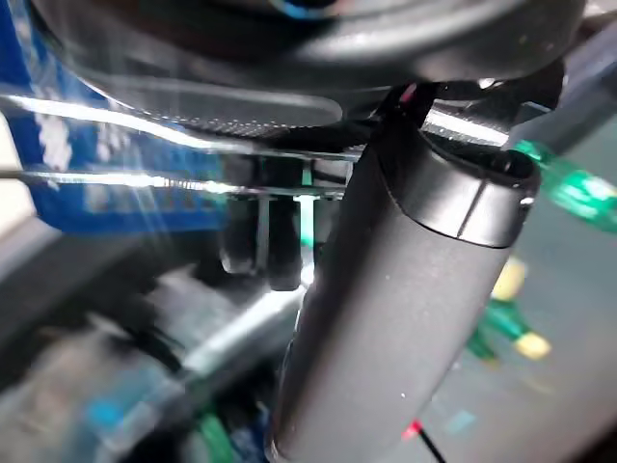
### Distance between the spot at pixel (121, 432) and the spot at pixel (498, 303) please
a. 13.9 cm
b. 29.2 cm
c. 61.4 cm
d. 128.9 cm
c.

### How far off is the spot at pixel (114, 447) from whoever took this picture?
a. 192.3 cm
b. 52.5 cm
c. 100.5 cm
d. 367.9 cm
b.

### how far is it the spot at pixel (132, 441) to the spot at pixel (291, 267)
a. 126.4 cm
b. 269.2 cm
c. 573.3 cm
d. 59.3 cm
d.

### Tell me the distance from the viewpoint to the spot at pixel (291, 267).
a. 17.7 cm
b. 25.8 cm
a.

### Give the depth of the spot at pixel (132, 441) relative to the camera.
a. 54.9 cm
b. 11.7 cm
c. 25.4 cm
a.

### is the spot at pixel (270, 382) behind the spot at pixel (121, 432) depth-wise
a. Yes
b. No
a.

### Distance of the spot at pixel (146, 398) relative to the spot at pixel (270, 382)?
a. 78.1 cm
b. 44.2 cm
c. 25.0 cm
c.

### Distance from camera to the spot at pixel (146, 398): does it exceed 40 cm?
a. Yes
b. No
a.

